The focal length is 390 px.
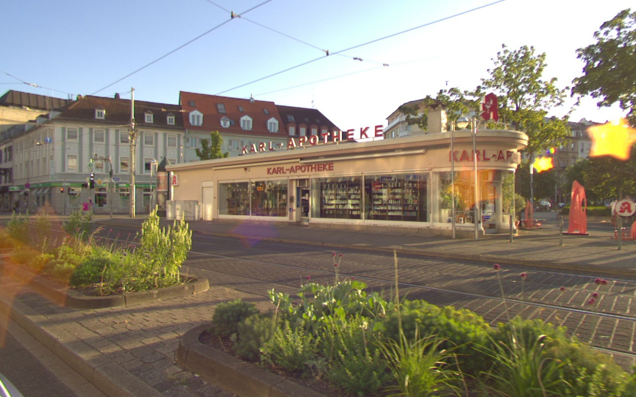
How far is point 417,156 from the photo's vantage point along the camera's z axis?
54.1 feet

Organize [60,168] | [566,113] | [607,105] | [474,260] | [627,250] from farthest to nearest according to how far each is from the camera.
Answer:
[60,168]
[566,113]
[607,105]
[627,250]
[474,260]

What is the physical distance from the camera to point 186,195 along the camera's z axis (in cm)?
2817

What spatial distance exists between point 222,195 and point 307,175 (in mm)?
8103

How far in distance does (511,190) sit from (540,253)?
616 cm

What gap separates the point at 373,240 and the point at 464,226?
337cm

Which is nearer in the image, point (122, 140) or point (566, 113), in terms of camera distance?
point (566, 113)

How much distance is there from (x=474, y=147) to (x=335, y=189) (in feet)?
111

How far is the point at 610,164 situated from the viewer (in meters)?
27.5

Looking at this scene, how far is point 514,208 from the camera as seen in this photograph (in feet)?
58.8

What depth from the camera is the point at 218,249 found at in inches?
479

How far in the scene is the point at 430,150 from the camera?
16.1 metres

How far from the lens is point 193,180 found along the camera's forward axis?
27.5 meters

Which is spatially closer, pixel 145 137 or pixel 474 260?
pixel 474 260

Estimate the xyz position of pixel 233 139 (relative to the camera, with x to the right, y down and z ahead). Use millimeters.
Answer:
(-12334, -8409, 57082)

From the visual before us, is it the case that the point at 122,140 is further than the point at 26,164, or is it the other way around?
the point at 26,164

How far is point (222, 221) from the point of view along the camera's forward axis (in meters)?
25.3

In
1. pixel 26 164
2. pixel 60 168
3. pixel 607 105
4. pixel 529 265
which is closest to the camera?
pixel 529 265

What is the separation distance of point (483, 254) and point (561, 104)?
14077mm

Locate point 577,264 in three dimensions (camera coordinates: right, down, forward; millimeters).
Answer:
(5498, 1360, 8391)

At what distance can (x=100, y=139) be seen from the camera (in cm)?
4988

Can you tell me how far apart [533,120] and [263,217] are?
1621 centimetres

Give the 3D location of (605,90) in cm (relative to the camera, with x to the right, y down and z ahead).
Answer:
(934, -343, 1277)
